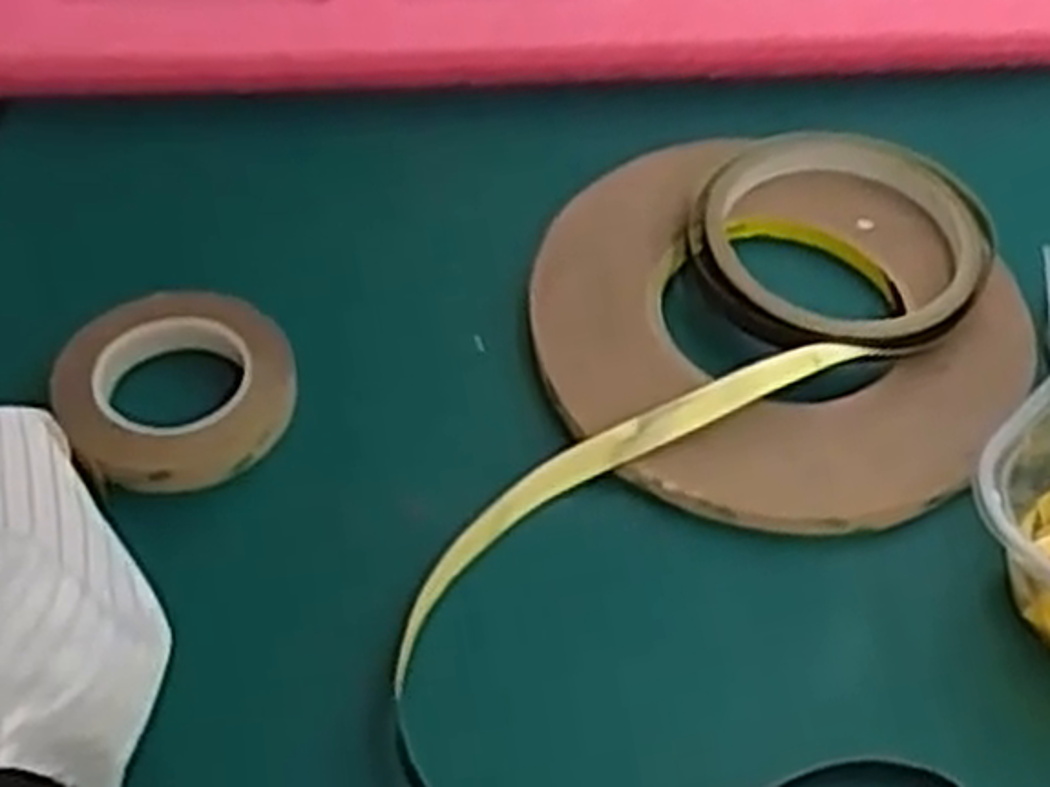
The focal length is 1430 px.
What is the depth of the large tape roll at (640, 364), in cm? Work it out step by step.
Edge pixels: (530, 337), (1036, 337)
True span ≈ 15.5 cm
Apparent span = 1036 - 530 = 506 px
Depth = focal length × true span / apparent span = 1430 × 15.5 / 506 = 43.8 cm
